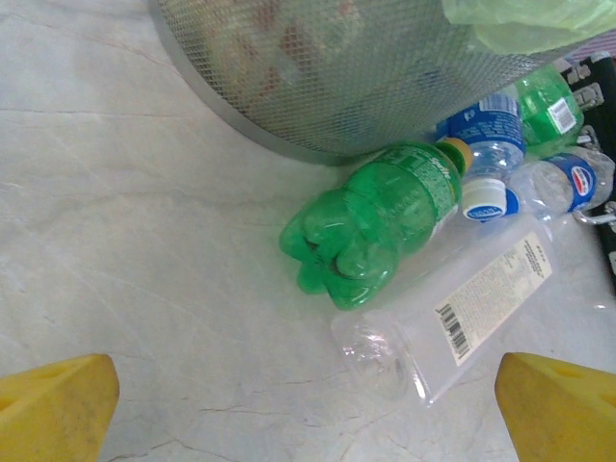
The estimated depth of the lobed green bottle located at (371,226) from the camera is 19.1 cm.
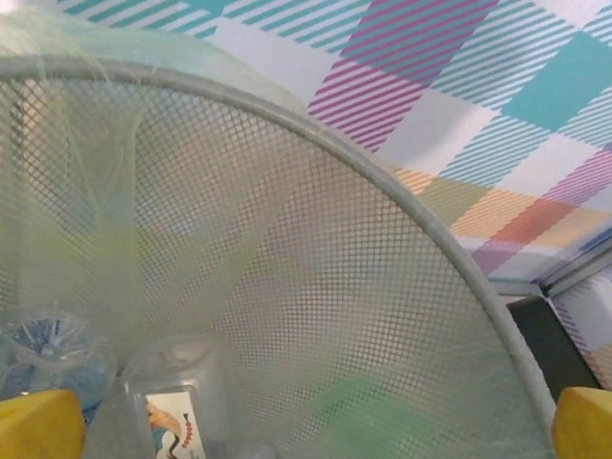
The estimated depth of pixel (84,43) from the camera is 17.0 cm.
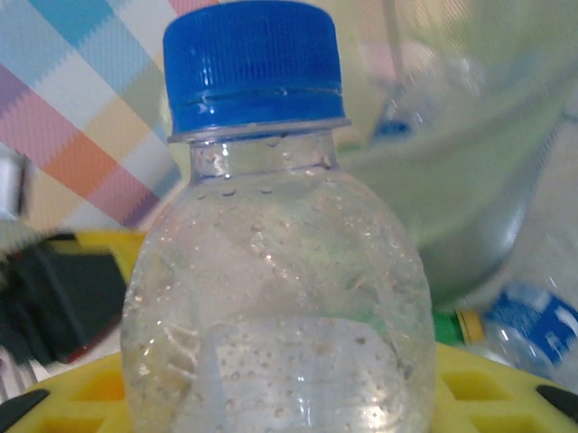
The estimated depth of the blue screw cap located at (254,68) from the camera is 6.5 cm.
